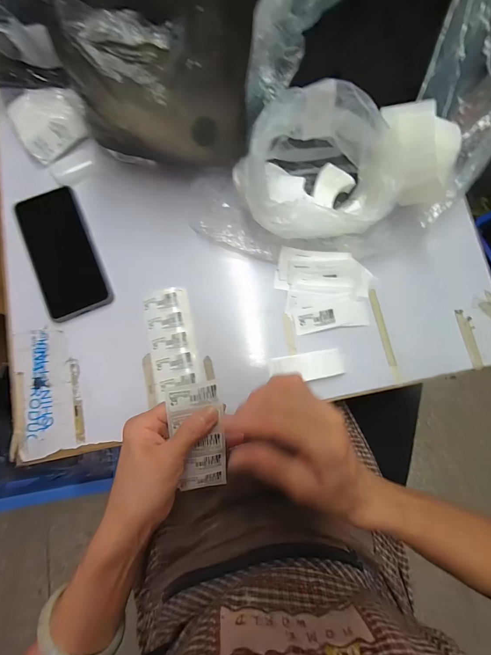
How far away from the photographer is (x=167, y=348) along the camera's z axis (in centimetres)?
36.0

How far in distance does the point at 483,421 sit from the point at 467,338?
97.7 centimetres

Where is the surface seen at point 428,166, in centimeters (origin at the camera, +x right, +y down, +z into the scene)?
(18.5, -16.2, 30.1)

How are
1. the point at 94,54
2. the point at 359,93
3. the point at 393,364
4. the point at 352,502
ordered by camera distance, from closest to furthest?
the point at 352,502, the point at 94,54, the point at 359,93, the point at 393,364

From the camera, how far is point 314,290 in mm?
366

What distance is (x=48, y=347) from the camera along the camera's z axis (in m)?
0.363

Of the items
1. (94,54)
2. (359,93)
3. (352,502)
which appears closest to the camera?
(352,502)

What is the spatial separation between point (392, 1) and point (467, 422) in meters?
1.229

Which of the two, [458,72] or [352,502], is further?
[458,72]

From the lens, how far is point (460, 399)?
1.102 metres

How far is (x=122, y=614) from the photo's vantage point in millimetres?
258

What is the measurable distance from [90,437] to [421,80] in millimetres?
561

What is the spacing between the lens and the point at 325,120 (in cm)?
29.9

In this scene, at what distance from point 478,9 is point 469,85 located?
66 millimetres

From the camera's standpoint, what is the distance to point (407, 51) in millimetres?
336

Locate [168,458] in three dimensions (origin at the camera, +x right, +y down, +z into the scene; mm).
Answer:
(-64, 107, 248)

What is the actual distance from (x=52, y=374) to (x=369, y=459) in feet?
1.368

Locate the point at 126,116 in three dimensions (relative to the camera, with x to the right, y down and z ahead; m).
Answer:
(-0.117, -0.209, 0.295)

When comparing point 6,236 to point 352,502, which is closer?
point 352,502

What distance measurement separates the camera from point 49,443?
13.62 inches

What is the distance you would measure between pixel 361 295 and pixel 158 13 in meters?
0.402

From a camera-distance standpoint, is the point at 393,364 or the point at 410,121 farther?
the point at 393,364

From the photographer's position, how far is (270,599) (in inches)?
10.21
